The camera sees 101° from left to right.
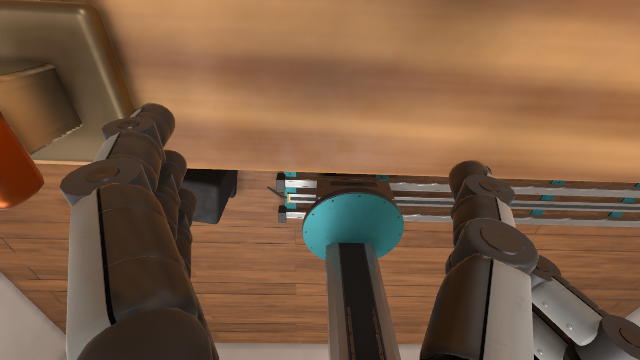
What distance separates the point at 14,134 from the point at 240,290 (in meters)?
1.90

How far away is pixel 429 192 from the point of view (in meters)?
1.34

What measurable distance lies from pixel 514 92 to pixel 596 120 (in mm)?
66

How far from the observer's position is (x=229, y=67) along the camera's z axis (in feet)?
0.51

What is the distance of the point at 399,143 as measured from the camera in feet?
0.60

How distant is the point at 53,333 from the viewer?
6.605ft

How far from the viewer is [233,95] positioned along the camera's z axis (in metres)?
0.16

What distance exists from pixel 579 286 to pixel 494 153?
244.6cm

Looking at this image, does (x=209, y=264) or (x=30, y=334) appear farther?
(x=30, y=334)

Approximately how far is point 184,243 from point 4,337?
2682mm

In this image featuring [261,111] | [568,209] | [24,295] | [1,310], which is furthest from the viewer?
[24,295]

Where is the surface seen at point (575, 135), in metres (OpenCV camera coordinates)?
(0.176, -0.031, 0.183)

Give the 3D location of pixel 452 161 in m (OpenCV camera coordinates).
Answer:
(0.096, -0.013, 0.193)

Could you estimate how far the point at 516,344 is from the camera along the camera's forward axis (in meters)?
0.06

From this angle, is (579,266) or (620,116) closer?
(620,116)

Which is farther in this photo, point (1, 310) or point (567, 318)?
point (1, 310)

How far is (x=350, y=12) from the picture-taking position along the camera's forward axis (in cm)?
14.0

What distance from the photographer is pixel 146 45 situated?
0.15 metres

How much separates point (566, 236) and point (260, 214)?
5.740 ft

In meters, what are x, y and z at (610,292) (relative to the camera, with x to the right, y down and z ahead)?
(2.047, 0.793, 1.872)

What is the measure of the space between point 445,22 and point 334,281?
990 mm

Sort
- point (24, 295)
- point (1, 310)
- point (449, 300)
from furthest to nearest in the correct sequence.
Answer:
point (24, 295)
point (1, 310)
point (449, 300)

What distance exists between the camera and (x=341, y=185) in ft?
3.76
